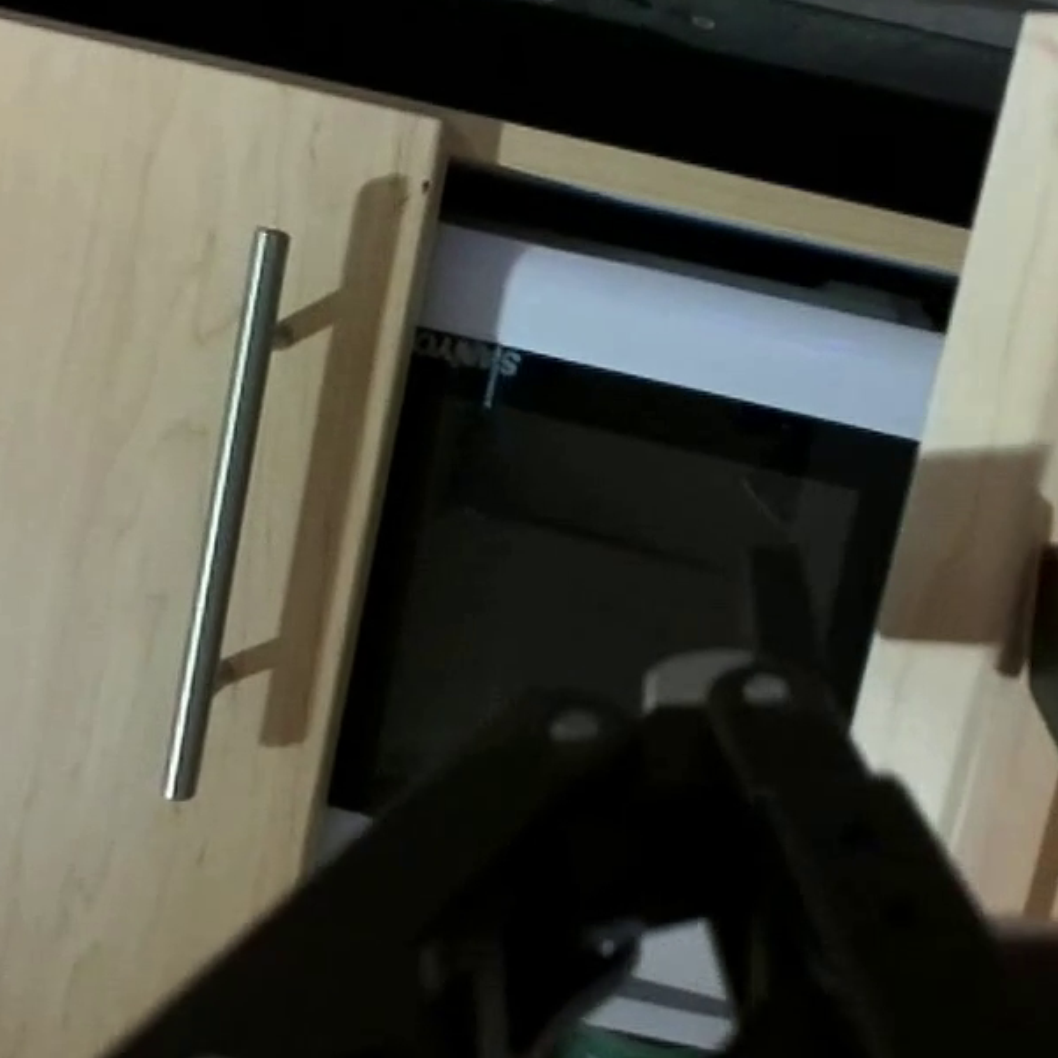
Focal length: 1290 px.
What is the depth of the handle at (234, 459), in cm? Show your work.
Real span ~ 20.0 cm
Edges: (179, 800), (272, 229)
Span in the image = sqrt((272 - 179)**2 + (800 - 229)**2) = 579 px
Distance from the camera = focal length * real span / span in the image = 1290 * 20.0 / 579 = 44.6 cm
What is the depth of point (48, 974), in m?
0.491
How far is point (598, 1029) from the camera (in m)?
0.589
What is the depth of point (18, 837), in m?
0.484
